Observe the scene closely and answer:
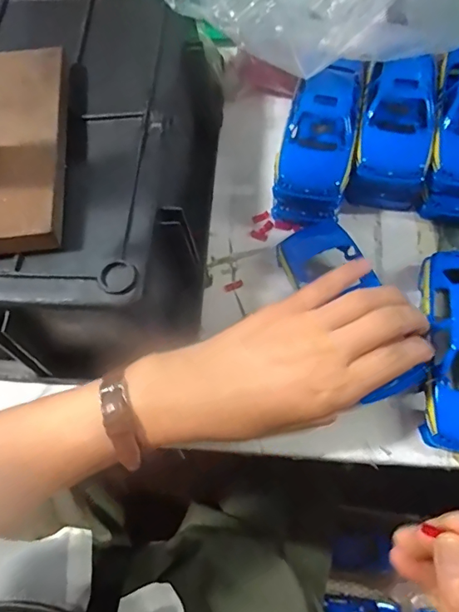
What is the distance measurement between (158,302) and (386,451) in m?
0.179

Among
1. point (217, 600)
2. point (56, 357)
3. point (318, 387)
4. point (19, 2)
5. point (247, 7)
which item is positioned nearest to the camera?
point (318, 387)

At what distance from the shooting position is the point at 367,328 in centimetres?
26.0

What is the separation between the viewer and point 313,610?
45.5 cm

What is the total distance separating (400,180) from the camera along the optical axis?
339 mm

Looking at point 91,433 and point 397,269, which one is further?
point 397,269

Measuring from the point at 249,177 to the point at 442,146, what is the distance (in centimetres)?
14.5

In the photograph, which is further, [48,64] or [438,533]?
[48,64]

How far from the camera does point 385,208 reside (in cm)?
37.2

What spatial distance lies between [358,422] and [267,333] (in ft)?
0.316

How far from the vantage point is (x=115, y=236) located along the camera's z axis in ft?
0.891

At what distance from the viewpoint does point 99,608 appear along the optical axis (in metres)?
0.365

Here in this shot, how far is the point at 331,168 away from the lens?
338mm

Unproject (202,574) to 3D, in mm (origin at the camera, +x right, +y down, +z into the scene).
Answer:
(-26, 259, 461)

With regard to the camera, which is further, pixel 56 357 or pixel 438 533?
pixel 56 357

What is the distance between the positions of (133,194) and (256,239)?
4.58 inches

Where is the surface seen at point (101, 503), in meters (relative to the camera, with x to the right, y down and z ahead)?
(-0.144, 0.222, 0.540)

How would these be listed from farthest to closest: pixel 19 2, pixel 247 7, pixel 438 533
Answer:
pixel 19 2 > pixel 247 7 > pixel 438 533

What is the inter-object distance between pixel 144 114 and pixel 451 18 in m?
0.287

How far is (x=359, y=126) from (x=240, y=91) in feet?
0.433

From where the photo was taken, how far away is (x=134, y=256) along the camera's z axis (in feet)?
0.871

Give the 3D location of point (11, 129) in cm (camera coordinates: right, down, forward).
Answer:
(-13.3, -10.8, 29.3)

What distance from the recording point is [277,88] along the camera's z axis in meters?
0.425
